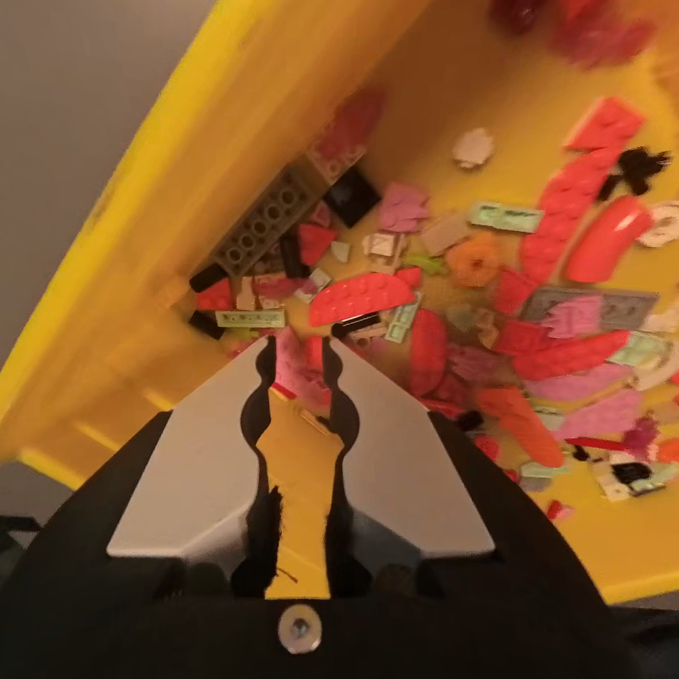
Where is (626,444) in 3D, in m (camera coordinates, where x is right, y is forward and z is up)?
(0.150, 0.205, -0.058)

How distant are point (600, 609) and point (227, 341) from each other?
0.525 feet

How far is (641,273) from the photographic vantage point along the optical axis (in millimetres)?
162

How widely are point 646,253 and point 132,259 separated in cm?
18.1

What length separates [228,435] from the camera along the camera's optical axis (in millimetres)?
83

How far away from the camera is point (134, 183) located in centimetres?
5.2

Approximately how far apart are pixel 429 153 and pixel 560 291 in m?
0.077

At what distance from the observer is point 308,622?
0.156 feet

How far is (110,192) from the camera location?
0.053 m

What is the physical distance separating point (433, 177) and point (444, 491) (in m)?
0.114

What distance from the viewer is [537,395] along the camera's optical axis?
188mm

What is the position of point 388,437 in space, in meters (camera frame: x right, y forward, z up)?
(0.011, 0.087, -0.024)

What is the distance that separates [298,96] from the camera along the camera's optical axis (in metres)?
0.086

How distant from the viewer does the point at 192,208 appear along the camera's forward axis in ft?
0.273

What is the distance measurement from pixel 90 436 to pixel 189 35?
0.135 metres

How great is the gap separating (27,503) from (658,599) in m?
0.512

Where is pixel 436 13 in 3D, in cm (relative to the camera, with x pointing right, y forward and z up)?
(2.7, 12.4, 9.5)

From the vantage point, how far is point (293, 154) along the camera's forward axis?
13.4 centimetres
